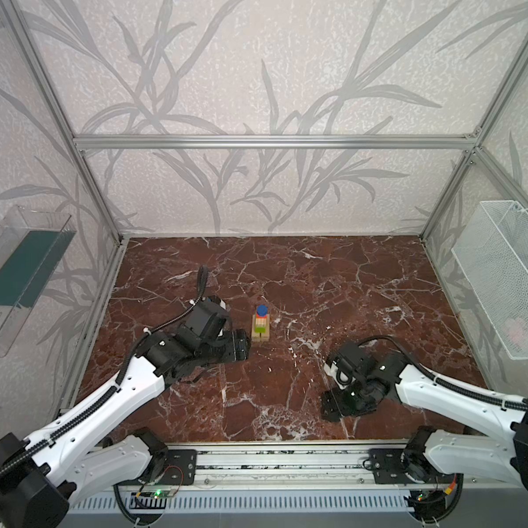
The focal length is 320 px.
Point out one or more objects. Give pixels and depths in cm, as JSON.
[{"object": "wide striped wood block", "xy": [261, 322], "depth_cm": 92.2}, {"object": "aluminium base rail", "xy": [306, 467], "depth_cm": 76.5}]
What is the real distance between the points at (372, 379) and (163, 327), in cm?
40.5
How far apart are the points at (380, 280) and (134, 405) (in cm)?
88.9
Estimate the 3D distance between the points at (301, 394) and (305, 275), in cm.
40.8
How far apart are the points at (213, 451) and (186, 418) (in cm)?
10.5
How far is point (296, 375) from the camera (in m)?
0.896
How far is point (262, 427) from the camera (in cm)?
81.2
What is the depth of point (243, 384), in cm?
88.6
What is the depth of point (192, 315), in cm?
58.6
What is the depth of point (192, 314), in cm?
58.7
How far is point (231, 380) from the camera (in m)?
0.892
